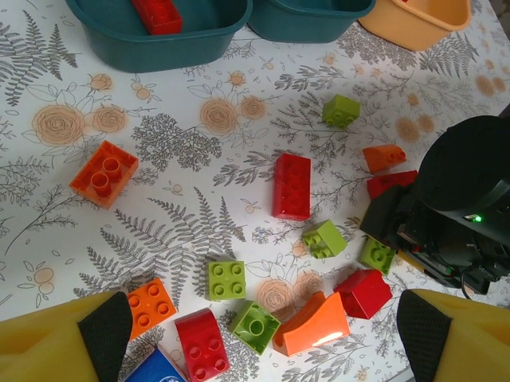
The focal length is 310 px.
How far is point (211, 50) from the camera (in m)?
0.305
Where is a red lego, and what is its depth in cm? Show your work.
Pixel: (292, 171)
Edges: (291, 154), (291, 219)
Apparent size = 219 − 154 = 65 px
Actual size ≈ 6.6 cm
Distance = focal length × actual size ÷ apparent size = 310 × 6.6 ÷ 65 = 31.5 cm
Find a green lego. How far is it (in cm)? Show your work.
Pixel: (253, 325)
Edges: (237, 313), (271, 339)
Apparent size = √((271 − 237)² + (339 − 313)²) = 43 px
Actual size ≈ 3.6 cm
Distance = focal length × actual size ÷ apparent size = 310 × 3.6 ÷ 43 = 26.0 cm
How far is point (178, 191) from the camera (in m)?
0.292
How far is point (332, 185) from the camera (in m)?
0.353
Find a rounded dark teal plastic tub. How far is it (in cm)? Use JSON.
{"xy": [144, 48], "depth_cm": 26.2}
